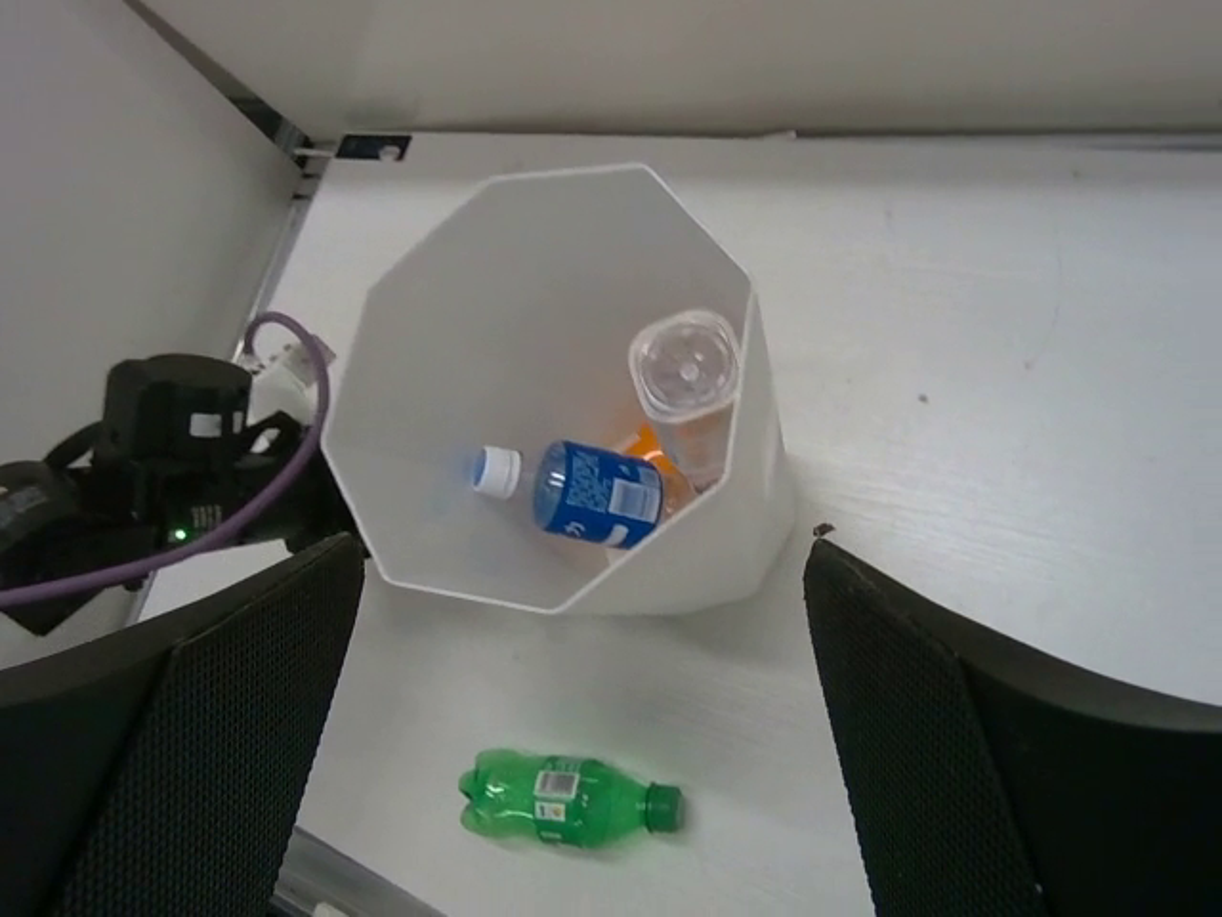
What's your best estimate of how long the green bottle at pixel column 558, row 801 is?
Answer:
16.2 cm or so.
